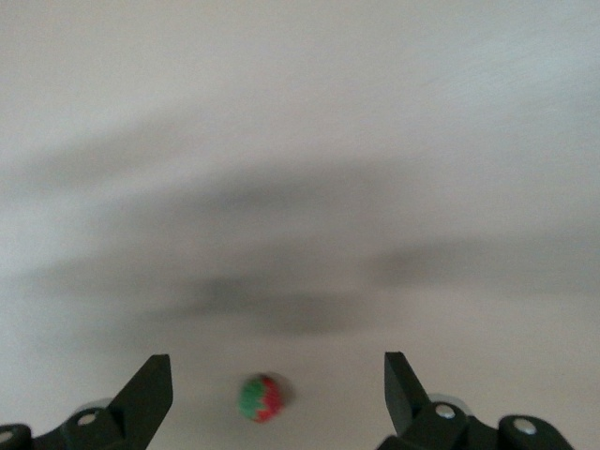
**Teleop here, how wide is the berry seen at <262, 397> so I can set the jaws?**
about 3.6 cm

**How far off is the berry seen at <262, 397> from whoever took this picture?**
about 27.4 cm

